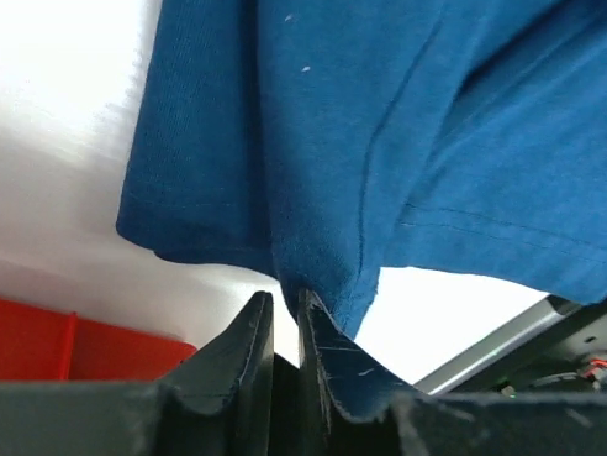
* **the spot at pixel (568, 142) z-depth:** 16 centimetres.
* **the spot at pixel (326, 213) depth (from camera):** 14 centimetres.
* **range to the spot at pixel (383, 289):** 21 centimetres.
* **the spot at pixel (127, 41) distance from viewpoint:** 12 centimetres.
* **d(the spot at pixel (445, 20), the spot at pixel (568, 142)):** 7 centimetres.
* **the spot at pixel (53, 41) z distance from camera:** 11 centimetres.
